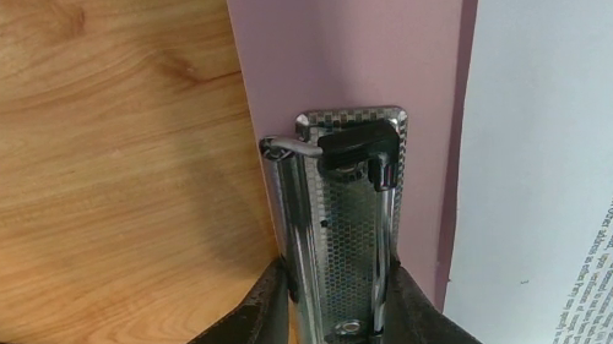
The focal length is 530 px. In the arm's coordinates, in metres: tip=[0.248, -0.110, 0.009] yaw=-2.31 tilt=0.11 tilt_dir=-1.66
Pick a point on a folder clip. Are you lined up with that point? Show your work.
Folder clip: at (345, 207)
Where the gripper would land: (339, 272)
Gap right in the picture ≈ 0.000 m
Gap up in the picture ≈ 0.034 m
Picture right, in the arm's axes = (cos(yaw), sin(yaw)) = (cos(-2.31), sin(-2.31)) = (-0.674, -0.739)
Picture up, in the arm's axes = (-sin(yaw), cos(yaw)) = (0.739, -0.674)
Move = gap right × picture right + gap up × picture up = 0.000 × (-0.674, -0.739) + 0.034 × (0.739, -0.674) = (0.025, -0.023) m
Goal = tip + move = (0.248, -0.110) + (0.025, -0.023) = (0.273, -0.133) m
Distance to move = √(0.025² + (-0.023)²) = 0.034 m
Lined up (within 0.02 m)? 0.034 ≥ 0.02, so no
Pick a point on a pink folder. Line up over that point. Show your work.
Pink folder: at (341, 23)
Where the gripper would land: (339, 272)
Gap right in the picture ≈ -0.001 m
Gap up in the picture ≈ 0.076 m
Picture right, in the arm's axes = (cos(yaw), sin(yaw)) = (cos(-2.31), sin(-2.31)) = (-0.674, -0.739)
Picture up, in the arm's axes = (-sin(yaw), cos(yaw)) = (0.739, -0.674)
Move = gap right × picture right + gap up × picture up = -0.001 × (-0.674, -0.739) + 0.076 × (0.739, -0.674) = (0.057, -0.050) m
Goal = tip + move = (0.248, -0.110) + (0.057, -0.050) = (0.305, -0.160) m
Distance to move = √(0.057² + (-0.050)²) = 0.076 m
Lined up already (within 0.02 m)? 0.076 ≥ 0.02, so no
